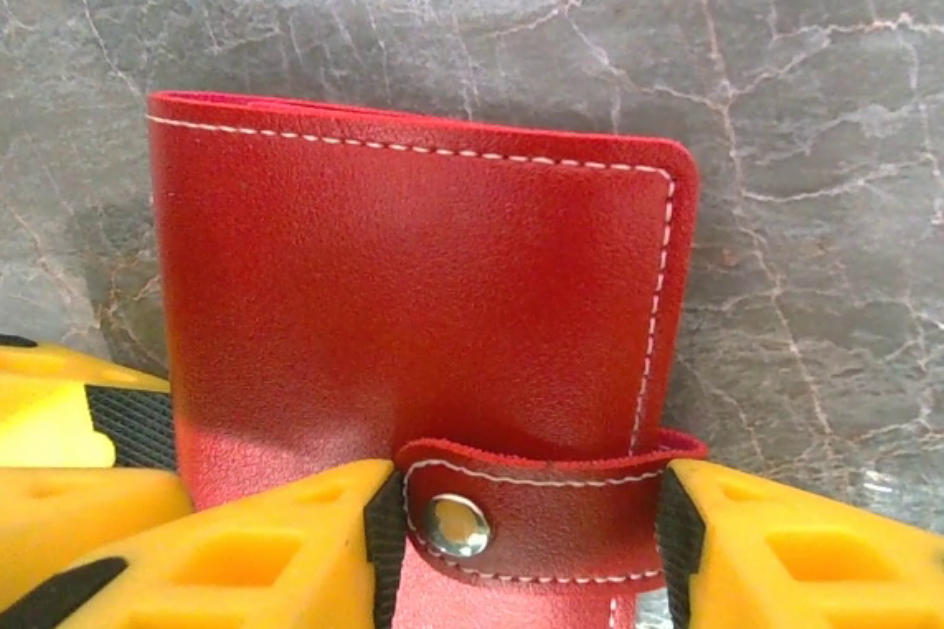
From fingertips to the metal snap at (x=456, y=525), what's the distance, in mm? Digits only.
=> 13
